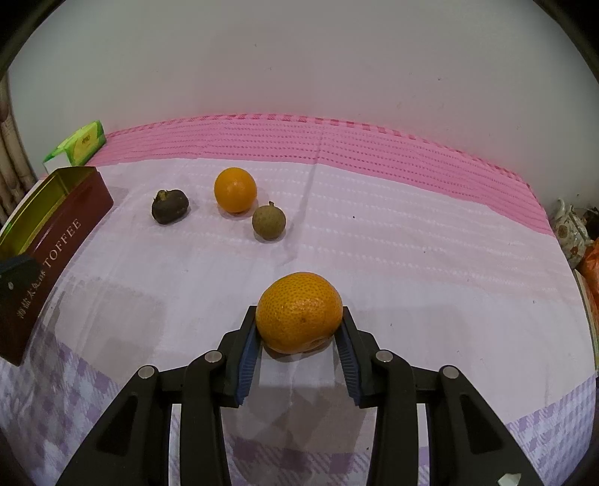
Operator: In standard image coordinates, where y grows downward, which of the small green-brown fruit located at [269, 221] or the orange located at [300, 309] has the smaller y value?
Robot: the small green-brown fruit
Operator: If the photo is rotated 90 degrees clockwise, which ends up farther left: the small green-brown fruit located at [269, 221] or the orange located at [300, 309]?
Robot: the orange
Operator: Dragging the dark fruit located at [169, 205] to the left in the image: away from the centre or toward the centre?
Robot: away from the centre
Operator: If you cut the picture in two and binned the half without the dark fruit located at [169, 205], which half, left or right, did you bin?
Robot: right
